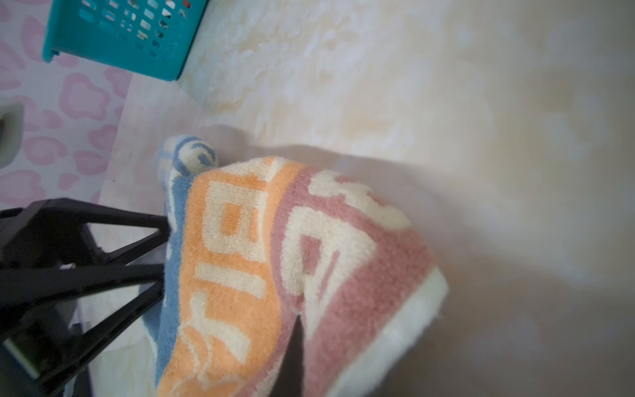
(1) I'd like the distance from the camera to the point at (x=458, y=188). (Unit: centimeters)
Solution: Approximately 8.0 centimeters.
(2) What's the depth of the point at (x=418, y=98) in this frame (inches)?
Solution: Approximately 3.7 inches.
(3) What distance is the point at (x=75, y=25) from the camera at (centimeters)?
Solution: Approximately 19.7 centimeters.
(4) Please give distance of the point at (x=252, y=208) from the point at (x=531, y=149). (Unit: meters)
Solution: Approximately 0.108 meters.
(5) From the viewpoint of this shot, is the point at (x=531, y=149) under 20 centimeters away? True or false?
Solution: True.
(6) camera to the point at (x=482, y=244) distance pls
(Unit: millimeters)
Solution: Approximately 74 millimeters.
